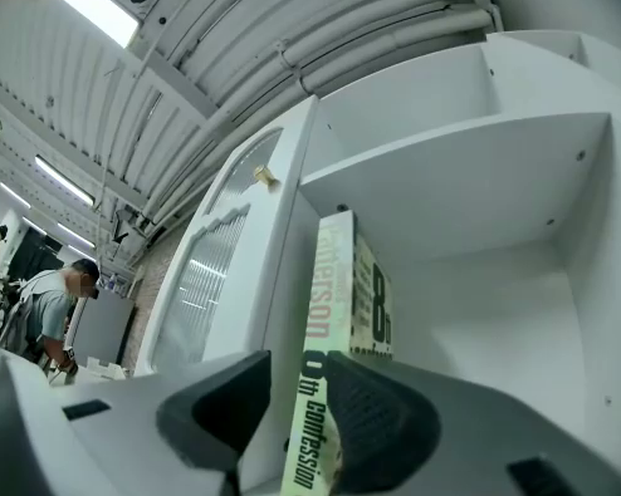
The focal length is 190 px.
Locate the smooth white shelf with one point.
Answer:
[493,328]

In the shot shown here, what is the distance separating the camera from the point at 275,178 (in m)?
0.217

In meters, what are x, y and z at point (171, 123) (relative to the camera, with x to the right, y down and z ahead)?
(-1.239, -1.168, 1.314)

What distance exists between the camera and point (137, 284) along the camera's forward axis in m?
2.071

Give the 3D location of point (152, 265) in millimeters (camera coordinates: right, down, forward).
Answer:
(-2010, 203, 1959)

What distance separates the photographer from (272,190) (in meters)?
0.206

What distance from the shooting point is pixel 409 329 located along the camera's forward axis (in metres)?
0.266

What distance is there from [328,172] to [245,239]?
0.382 ft

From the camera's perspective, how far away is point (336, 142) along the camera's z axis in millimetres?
380

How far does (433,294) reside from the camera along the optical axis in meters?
0.274

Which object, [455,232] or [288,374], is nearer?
[288,374]

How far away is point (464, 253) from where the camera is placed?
0.275 meters

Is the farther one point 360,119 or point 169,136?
point 169,136

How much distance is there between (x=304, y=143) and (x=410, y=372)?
0.278 metres

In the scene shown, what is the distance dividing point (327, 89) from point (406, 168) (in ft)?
3.285

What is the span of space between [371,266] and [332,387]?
105 mm

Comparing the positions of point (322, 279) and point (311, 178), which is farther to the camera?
point (311, 178)

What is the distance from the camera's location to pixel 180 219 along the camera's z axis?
2034 millimetres
